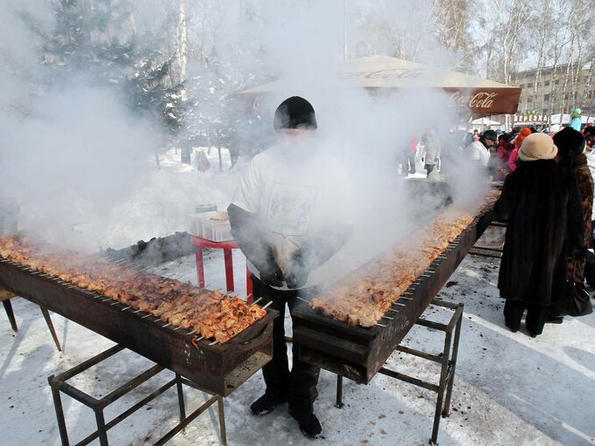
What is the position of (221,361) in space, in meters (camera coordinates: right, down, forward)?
(-0.36, 0.65, 1.79)

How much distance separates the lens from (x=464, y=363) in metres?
3.80

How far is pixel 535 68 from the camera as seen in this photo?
29.1 meters

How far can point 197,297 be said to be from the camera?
2485mm

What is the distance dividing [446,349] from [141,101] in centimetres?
627

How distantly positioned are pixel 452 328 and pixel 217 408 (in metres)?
1.97

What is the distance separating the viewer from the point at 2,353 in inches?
151

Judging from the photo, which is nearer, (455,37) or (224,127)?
(455,37)

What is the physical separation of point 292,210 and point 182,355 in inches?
46.7

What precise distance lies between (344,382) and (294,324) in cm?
155

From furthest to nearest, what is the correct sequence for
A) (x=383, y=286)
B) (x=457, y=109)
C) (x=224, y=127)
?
(x=224, y=127), (x=457, y=109), (x=383, y=286)

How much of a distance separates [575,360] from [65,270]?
15.4 feet

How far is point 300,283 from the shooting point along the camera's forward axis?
2656mm

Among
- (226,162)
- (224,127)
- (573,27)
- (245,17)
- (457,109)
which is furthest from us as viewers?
(573,27)

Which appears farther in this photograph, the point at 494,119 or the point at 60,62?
the point at 494,119

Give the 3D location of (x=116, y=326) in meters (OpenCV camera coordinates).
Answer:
(-1.10, 0.63, 2.28)

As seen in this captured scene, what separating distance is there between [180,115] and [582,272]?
706cm

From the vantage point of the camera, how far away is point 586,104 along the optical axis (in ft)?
142

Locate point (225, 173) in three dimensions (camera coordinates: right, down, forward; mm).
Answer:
(-2393, -1661, 12688)

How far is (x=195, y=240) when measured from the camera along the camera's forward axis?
5.14 m

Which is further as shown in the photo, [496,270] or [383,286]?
[496,270]

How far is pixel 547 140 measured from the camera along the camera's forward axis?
153 inches

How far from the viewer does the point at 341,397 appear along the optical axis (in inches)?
124
